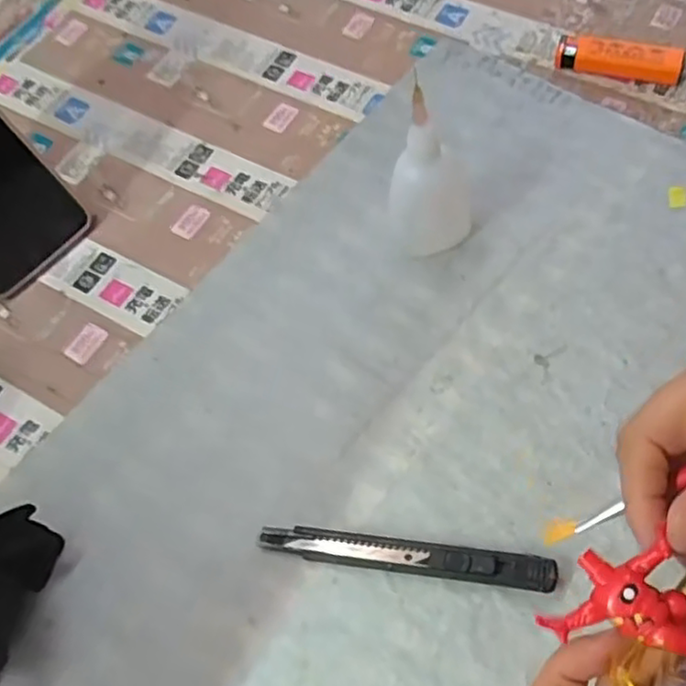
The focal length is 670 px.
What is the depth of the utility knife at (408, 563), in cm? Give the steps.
Opposite edges: (258, 536), (558, 576)
Real size across the view ≈ 14.0 cm
Size in the image = √((558 - 258)² + (576 - 536)²) = 303 px
Distance from the camera = focal length × real size / size in the image = 670 × 14.0 / 303 = 31.0 cm
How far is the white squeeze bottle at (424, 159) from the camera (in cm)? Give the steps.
Opposite edges: (415, 71), (469, 235)
Real size across the view ≈ 8.9 cm
Size in the image = √((469 - 415)² + (235 - 71)²) = 173 px
Distance from the camera = focal length × real size / size in the image = 670 × 8.9 / 173 = 34.5 cm
